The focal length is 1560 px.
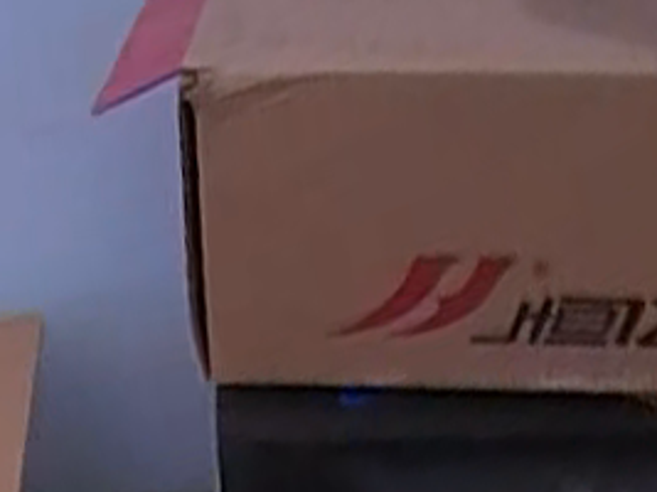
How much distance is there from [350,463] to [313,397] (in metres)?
0.029

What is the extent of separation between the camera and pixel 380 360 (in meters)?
0.569

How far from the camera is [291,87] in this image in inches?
20.81

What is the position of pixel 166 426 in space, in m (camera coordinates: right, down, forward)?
(-0.106, 0.117, 1.008)

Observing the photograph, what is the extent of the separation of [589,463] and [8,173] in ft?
1.265

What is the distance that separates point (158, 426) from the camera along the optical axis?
1011 mm

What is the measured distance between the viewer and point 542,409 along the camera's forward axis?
1.882 ft

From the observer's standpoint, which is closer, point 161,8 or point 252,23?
point 252,23

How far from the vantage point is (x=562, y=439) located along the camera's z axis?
0.574 metres

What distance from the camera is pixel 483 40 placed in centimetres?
53.0

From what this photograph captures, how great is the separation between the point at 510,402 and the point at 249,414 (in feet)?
0.315

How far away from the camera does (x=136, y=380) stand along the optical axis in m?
0.970

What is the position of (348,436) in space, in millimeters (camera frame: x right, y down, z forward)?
(7, 70, 575)

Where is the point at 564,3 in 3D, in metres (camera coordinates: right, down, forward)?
(0.089, -0.091, 0.597)

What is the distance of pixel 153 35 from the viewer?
2.050ft

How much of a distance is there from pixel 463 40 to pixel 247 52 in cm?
7.4

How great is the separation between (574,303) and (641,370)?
0.116ft

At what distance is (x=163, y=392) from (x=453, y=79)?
490 millimetres

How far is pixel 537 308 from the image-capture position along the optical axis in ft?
1.821

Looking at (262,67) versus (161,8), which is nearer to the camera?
(262,67)
